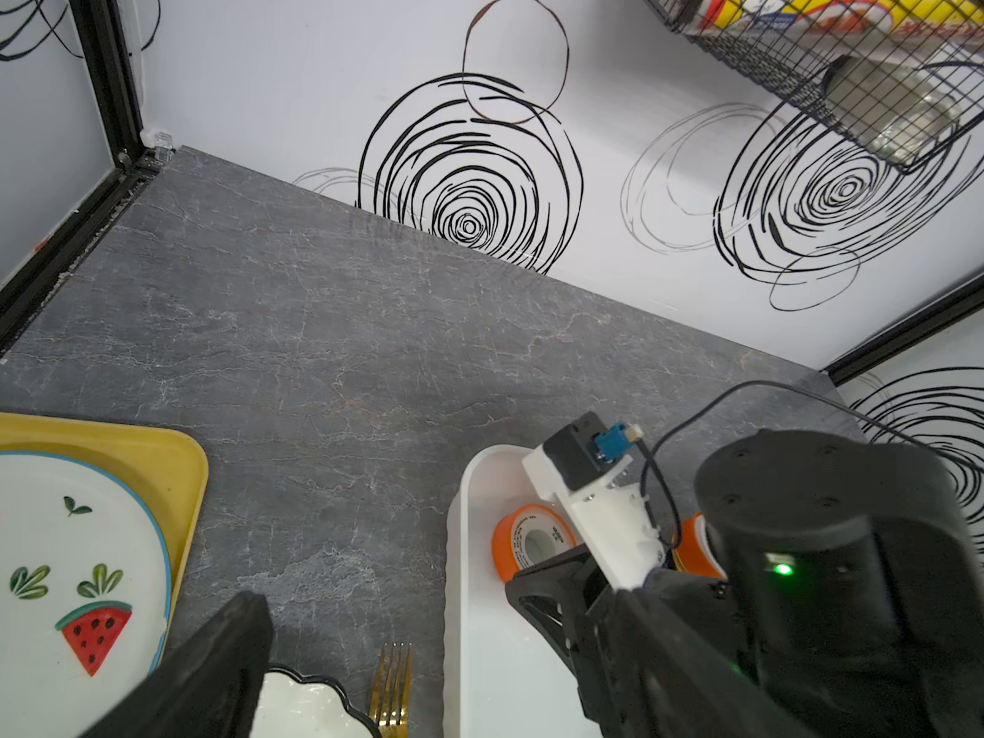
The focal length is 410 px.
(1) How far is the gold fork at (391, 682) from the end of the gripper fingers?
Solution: 24 cm
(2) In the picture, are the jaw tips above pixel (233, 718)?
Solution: yes
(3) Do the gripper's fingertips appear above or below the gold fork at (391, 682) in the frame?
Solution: above
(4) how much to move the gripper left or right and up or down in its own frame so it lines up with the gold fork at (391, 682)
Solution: 3 cm left / 22 cm down
